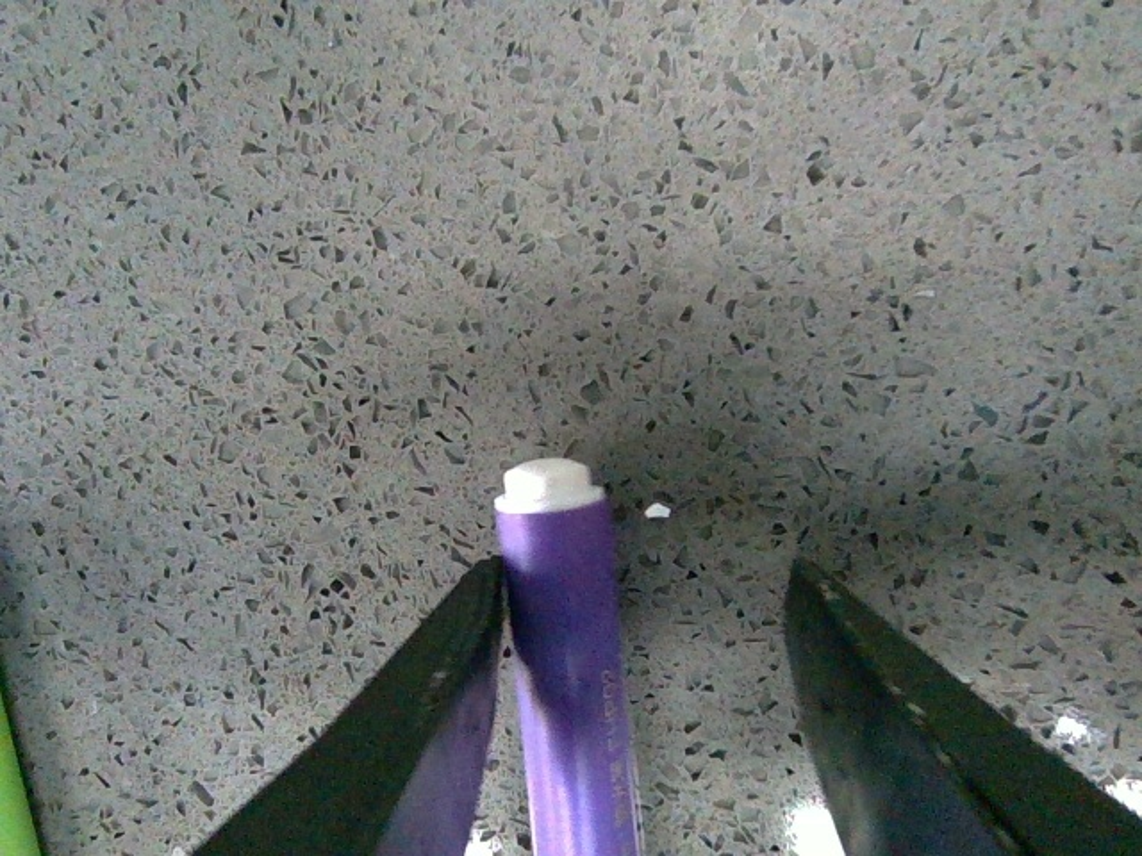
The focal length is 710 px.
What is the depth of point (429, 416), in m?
0.111
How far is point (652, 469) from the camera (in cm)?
10.6
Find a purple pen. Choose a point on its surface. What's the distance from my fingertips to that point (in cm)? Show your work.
Where the fingertips would meet: at (633, 588), depth ≈ 10.2 cm
Purple pen: at (554, 516), depth ≈ 9.5 cm
Ahead = object depth − fingertip depth = 9.5 − 10.2 = -0.7 cm
Right of the fingertips ≈ -1.1 cm
Down from the fingertips ≈ -1.1 cm
Straight-line distance = √(ahead² + right² + down²) = √((-0.7)² + (-1.1)² + (-1.1)²) = 1.7 cm
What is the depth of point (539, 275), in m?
0.108
